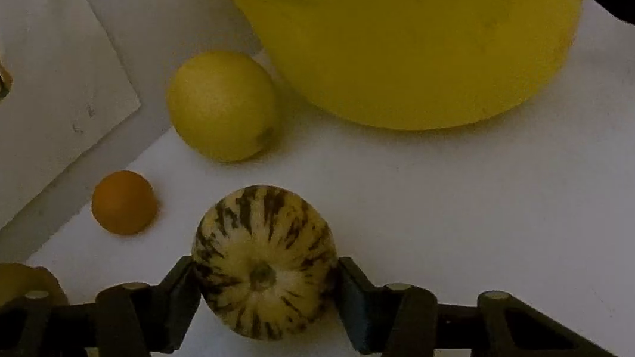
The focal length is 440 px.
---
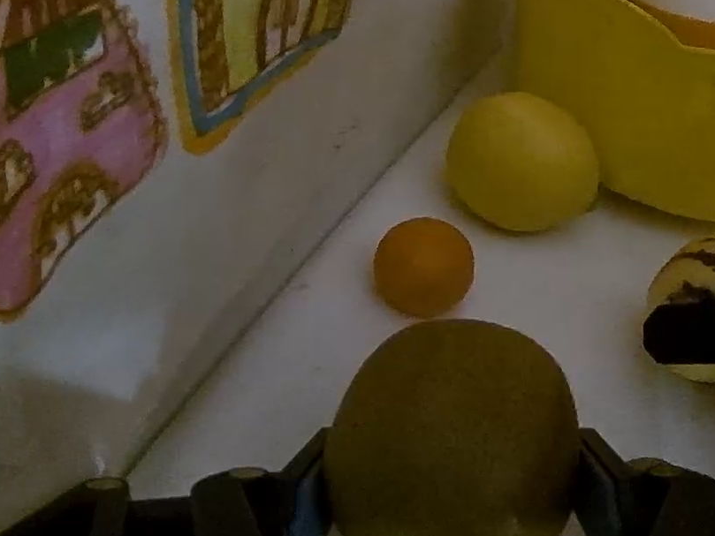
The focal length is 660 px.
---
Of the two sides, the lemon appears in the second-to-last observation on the left.
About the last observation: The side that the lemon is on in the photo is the right.
